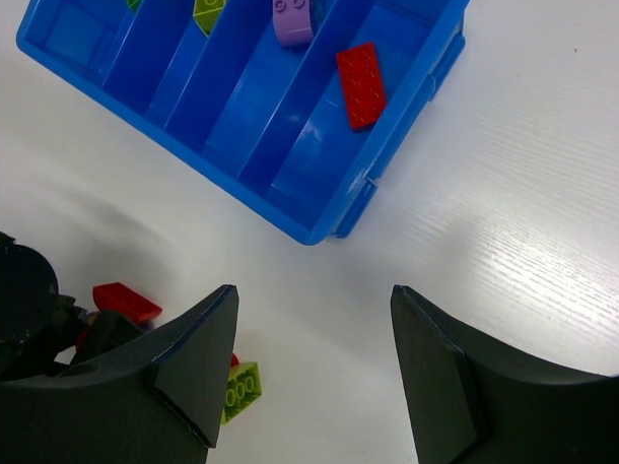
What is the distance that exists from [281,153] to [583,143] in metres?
0.234

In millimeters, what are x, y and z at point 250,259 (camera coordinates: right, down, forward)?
(-55, 26, 375)

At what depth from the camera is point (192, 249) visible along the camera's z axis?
0.398 m

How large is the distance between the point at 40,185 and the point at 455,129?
1.506ft

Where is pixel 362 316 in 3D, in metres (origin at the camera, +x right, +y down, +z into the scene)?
(0.045, 0.072, 0.338)

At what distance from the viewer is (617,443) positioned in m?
0.042

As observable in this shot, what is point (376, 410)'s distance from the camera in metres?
0.333

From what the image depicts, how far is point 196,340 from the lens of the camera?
0.322 ft

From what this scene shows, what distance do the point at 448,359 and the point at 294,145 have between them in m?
0.294

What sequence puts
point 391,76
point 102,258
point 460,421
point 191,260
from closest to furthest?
point 460,421
point 391,76
point 191,260
point 102,258

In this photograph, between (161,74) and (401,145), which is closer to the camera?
(401,145)

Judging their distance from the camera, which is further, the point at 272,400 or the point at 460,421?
the point at 272,400

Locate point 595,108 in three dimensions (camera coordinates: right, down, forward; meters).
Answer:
(0.207, -0.090, 0.282)

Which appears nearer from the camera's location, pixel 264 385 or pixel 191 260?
pixel 264 385

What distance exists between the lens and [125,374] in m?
0.071

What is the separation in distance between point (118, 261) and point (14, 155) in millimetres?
203

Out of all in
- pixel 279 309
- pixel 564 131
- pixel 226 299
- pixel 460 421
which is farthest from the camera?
pixel 279 309

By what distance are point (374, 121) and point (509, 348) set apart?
0.254 m

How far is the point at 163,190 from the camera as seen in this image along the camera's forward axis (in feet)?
1.347

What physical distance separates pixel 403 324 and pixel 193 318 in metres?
0.066

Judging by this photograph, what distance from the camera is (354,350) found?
0.340m

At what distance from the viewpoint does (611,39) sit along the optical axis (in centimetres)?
27.9

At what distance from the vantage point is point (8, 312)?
0.756 feet
